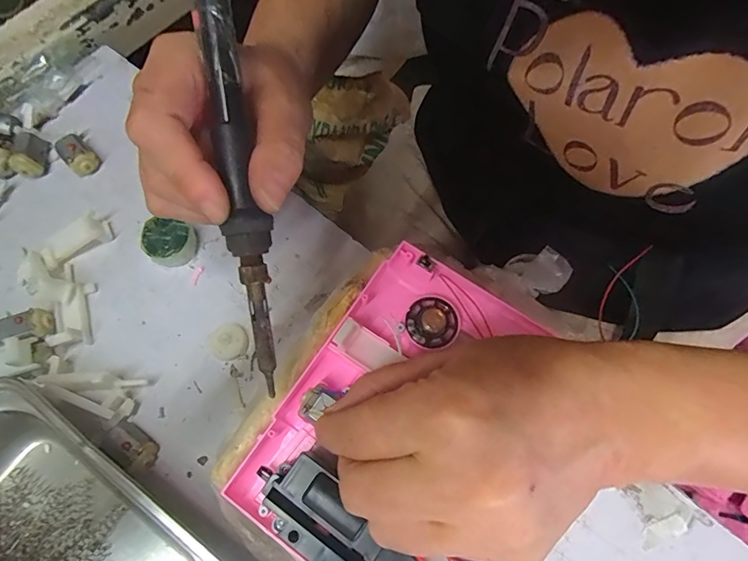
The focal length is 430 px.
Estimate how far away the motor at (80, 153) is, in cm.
30.9
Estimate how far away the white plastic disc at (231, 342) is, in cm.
27.1
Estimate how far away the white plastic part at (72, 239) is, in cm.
28.9
